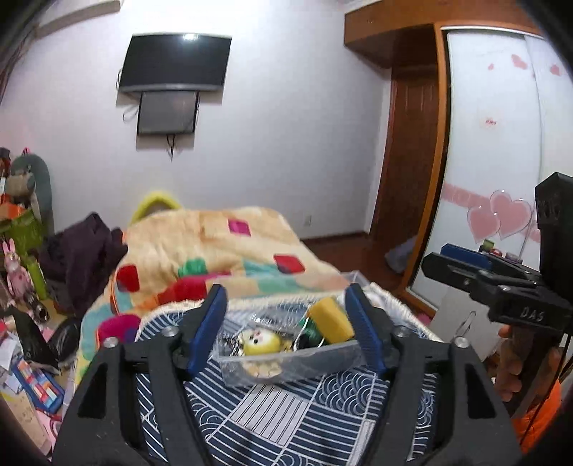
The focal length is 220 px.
Is a cream blanket in the frame?
=> yes
Any dark television in view?
=> yes
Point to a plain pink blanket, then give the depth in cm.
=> not in view
Range to the surface at (x=365, y=62)? (in cm)
=> roughly 165.0 cm
Find the distance between the surface at (x=341, y=231) and the navy-and-white patterned quilt at pixel (x=272, y=412). (in cm)
=> roughly 223.1 cm
